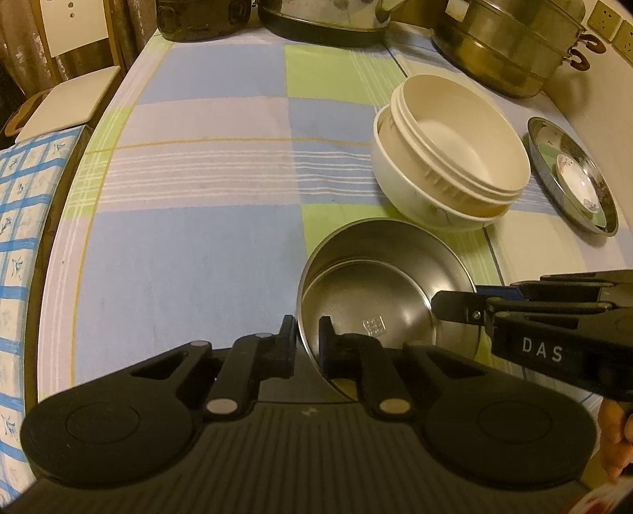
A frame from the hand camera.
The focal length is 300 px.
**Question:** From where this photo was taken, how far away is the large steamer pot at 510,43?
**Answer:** 29.4 cm

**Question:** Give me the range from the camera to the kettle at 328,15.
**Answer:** 32.4 cm

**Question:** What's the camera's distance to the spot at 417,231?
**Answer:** 17.5 cm

